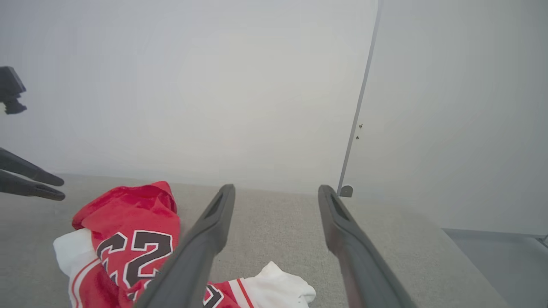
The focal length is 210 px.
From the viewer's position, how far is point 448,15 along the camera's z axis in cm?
50.6

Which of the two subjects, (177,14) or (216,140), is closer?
(177,14)

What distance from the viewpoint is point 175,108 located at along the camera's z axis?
0.61m

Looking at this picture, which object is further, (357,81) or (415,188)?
(415,188)

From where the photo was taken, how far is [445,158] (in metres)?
0.69

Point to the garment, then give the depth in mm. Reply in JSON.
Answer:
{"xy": [128, 222], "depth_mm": 275}

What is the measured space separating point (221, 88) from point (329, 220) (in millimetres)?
564

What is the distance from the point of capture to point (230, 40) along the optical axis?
53.0cm

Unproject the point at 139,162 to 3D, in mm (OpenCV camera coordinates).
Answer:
(-431, 29, 681)

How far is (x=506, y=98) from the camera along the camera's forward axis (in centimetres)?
59.4

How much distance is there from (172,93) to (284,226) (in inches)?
18.53

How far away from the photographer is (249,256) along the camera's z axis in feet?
1.05

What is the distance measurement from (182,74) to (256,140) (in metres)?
0.27

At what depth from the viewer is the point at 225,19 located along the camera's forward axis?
50.8cm

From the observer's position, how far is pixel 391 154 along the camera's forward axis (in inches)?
27.15

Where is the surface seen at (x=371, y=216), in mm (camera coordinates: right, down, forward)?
(211, 134, 453)

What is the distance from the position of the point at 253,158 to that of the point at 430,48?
57.3cm

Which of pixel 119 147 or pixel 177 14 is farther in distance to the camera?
pixel 119 147
